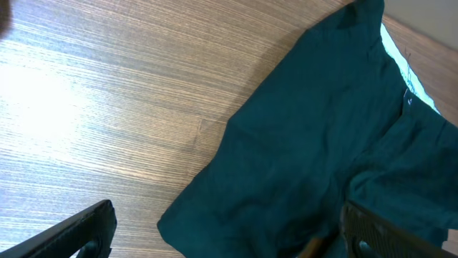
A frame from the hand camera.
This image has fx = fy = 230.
(1) Looking at the image, is the shorts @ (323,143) situated on the gripper's left or right?
Solution: right
(2) How far does the shorts lie from the point of view of this shot? (Unit: cm)
Solution: 37.3
